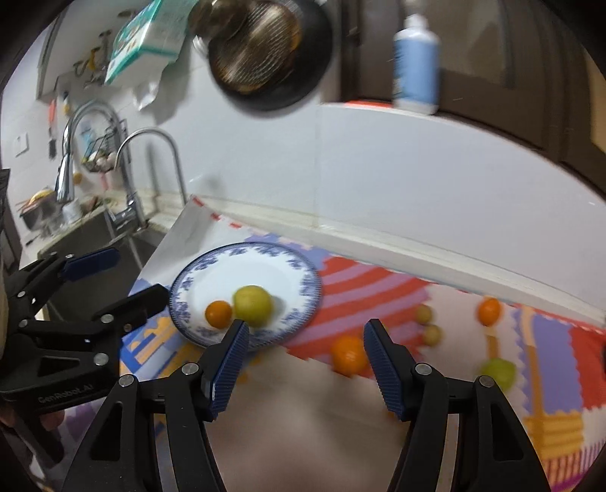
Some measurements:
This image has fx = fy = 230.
> Where along the depth axis is point column 167, row 333, counting from the camera in cm?
25.6
> Work out how far point column 111, row 316 is from the camera's viewpoint. Give it in cm.
8.3
> How far from the camera would you say point column 395, row 361 is in cm?
7.6
> Point column 449, row 251 vs point column 283, row 64: how much deeper into the scene is the first in cm?
8.6
> So how far away from us is point column 292, row 419 in this picture in cm?
18.4
> From this vantage point, how far off is point column 472, row 149 in cm?
21.9
> how far apart point column 395, row 361 and point column 292, row 419
Give it in cm.
16.3
> Now find how far point column 472, row 149 is from point column 283, row 64. Give it in cm.
26.9
